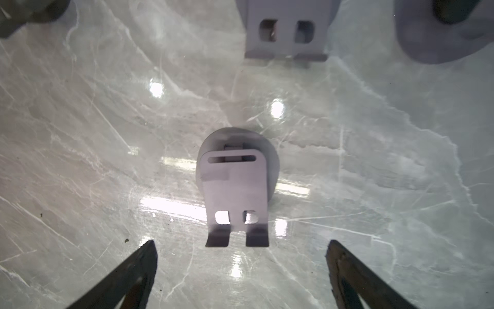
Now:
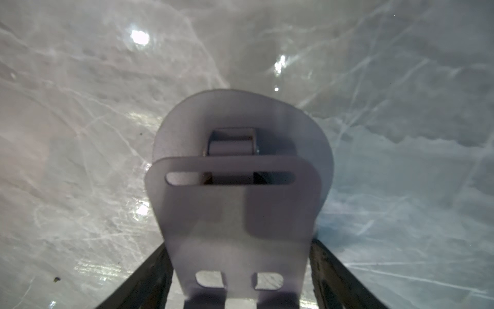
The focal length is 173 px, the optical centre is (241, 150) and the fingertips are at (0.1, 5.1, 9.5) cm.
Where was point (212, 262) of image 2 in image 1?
[225, 204]
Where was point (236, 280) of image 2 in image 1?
[235, 216]
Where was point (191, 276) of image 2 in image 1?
[212, 215]
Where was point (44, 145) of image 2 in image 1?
[148, 153]
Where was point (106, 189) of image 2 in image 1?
[171, 175]
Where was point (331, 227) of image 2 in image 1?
[284, 193]
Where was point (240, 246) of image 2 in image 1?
[237, 193]
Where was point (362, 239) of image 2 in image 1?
[301, 201]
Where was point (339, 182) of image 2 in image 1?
[283, 168]
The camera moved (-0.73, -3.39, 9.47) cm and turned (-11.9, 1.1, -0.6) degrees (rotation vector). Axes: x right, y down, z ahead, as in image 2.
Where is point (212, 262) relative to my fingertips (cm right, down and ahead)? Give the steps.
In image 1: (225, 204)
Lens distortion: small
Without the rotation = (225, 204) rotated by (11.9, -1.1, 0.6) degrees = (222, 166)
Disparity in y = 166 - 262 = -96 px
Pixels from centre = 166 - 150 = 16 px
Depth = (focal length · move down - pixels from centre · move ahead) / disparity = (173 · (-3.39) - 16 · 9.47) / (-96) = (-586.47 - 151.52) / (-96) = -737.99 / (-96) = 7.7 cm
Right of the camera ≈ -1.3 cm
Down from the camera ≈ 4.6 cm
From the fingertips = (right, down, depth) - fingertips = (-1.3, 4.6, 7.7) - (0.1, 5.1, 9.5) = (-1.4, -0.5, -1.8) cm
Between the fingers? maybe
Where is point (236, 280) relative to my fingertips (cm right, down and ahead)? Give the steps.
In image 1: (235, 216)
Lens distortion: small
Without the rotation = (235, 216) rotated by (11.9, -1.1, 0.6) degrees = (232, 177)
Disparity in y = 177 - 280 = -103 px
Pixels from centre = 177 - 150 = 27 px
Depth = (focal length · move down - pixels from centre · move ahead) / disparity = (173 · (-3.39) - 27 · 9.47) / (-103) = (-586.47 - 255.69) / (-103) = -842.16 / (-103) = 8.2 cm
Right of the camera ≈ -0.2 cm
Down from the camera ≈ 5.7 cm
From the fingertips = (right, down, depth) - fingertips = (-0.2, 5.7, 8.2) - (0.1, 5.1, 9.5) = (-0.3, 0.6, -1.3) cm
Between the fingers? yes
